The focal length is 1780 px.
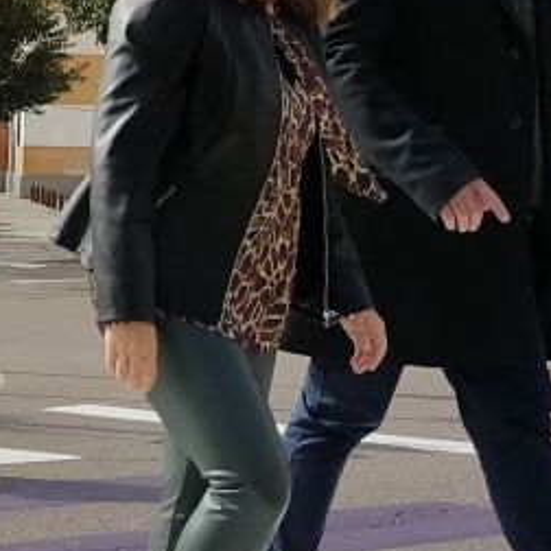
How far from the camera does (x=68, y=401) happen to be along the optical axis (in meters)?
10.6

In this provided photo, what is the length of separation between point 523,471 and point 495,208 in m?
0.65

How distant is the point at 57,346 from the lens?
47.3ft

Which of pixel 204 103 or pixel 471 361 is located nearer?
pixel 204 103

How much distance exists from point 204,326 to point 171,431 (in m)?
0.25

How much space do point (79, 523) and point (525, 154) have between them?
2764mm

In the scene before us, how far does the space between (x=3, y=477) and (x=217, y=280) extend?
4.15m

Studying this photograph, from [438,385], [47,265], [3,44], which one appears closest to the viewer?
[438,385]

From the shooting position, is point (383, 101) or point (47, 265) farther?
point (47, 265)

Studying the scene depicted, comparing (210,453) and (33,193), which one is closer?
(210,453)

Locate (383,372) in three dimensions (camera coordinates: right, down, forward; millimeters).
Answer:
(262, 237, 4365)

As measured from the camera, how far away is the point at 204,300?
3490 mm

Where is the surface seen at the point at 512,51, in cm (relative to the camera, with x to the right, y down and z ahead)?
(56, -53, 428)

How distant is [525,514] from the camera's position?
427 cm

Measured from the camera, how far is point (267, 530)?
3.54 m

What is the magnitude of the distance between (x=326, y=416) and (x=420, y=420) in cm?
558

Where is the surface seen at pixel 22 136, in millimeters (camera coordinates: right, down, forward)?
(-7567, -4171, 53030)

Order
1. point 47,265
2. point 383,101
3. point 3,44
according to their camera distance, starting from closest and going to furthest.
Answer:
point 383,101 → point 47,265 → point 3,44

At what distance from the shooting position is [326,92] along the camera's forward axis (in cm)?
383

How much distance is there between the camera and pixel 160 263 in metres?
3.48

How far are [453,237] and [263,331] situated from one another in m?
0.81

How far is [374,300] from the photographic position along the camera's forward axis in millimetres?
4319

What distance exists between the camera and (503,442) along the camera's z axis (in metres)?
4.26
